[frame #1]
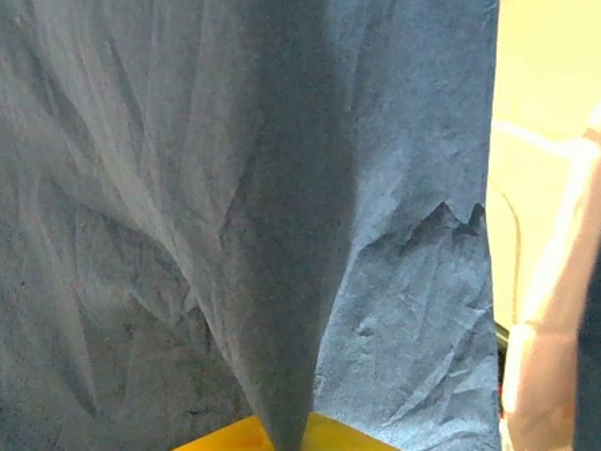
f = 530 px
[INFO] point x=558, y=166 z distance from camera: 20.2 cm
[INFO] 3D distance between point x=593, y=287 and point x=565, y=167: 5.4 cm
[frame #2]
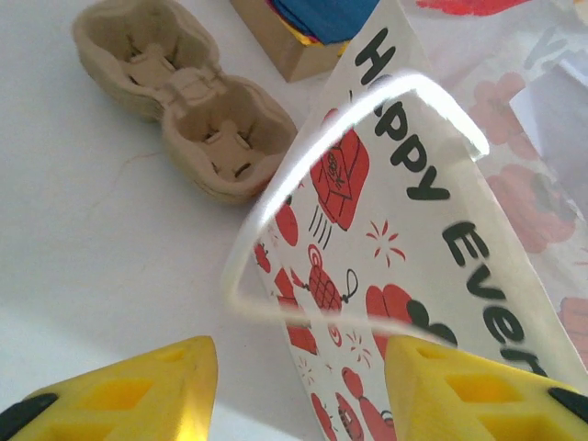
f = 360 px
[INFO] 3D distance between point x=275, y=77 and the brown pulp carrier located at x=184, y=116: 17.1 cm
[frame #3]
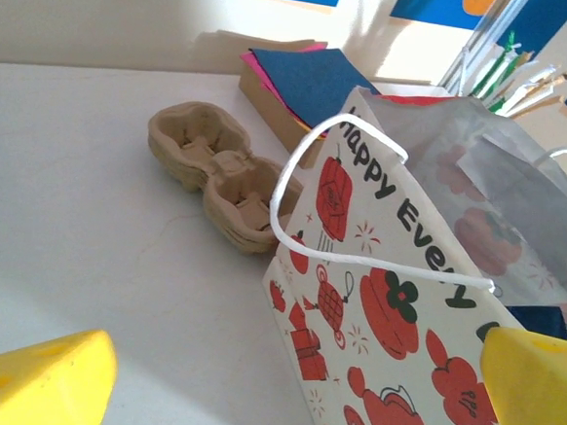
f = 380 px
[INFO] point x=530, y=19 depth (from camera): 76.9 cm
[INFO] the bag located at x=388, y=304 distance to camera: 23.1 cm
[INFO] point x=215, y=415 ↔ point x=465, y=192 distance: 28.5 cm
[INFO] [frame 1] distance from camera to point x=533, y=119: 20.8 cm
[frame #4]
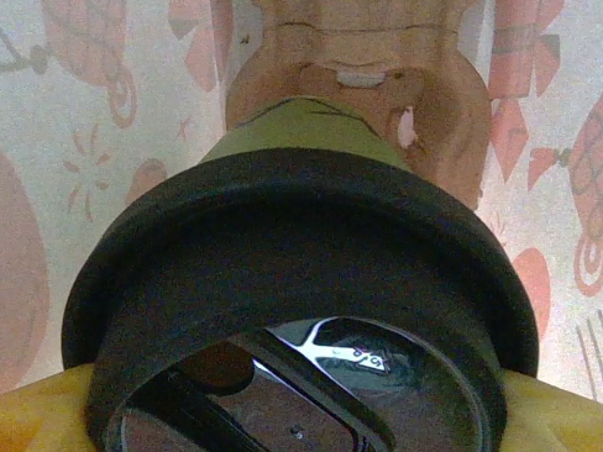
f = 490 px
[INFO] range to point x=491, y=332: 8.5 cm
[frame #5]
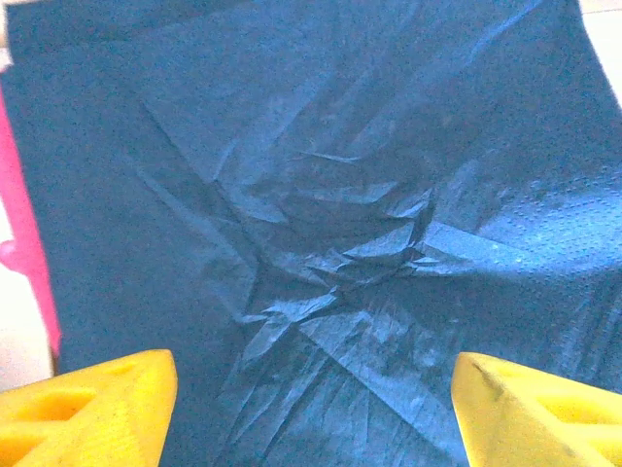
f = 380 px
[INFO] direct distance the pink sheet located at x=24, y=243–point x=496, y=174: 17.0 cm
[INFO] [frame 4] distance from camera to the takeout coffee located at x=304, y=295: 6.2 cm
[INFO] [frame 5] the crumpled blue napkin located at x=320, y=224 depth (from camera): 12.9 cm
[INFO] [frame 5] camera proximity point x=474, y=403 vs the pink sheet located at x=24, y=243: Point x=474, y=403
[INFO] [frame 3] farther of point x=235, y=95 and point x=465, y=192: Point x=235, y=95
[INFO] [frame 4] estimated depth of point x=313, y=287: 6.3 cm
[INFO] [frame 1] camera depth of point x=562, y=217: 20.3 cm
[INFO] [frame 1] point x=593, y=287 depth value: 21.6 cm
